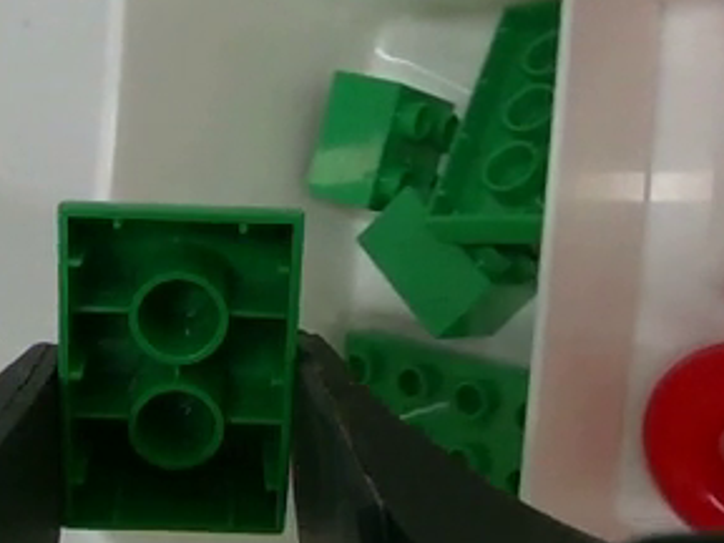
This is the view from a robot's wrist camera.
The distance between the camera and the spot at (715, 142) comes out to 23.0 cm.
The straight-line distance between the spot at (456, 521) and the spot at (6, 421) is 5.1 cm.
Out of the spot at (6, 421) and the spot at (456, 521), closest to the camera is the spot at (456, 521).
The distance from the camera to the spot at (280, 3) is 23.8 cm.
The image puts the spot at (418, 96) at a depth of 24.4 cm.
Comparing how far the spot at (94, 106) and the spot at (544, 139) are from the camera, the farther is the spot at (94, 106).
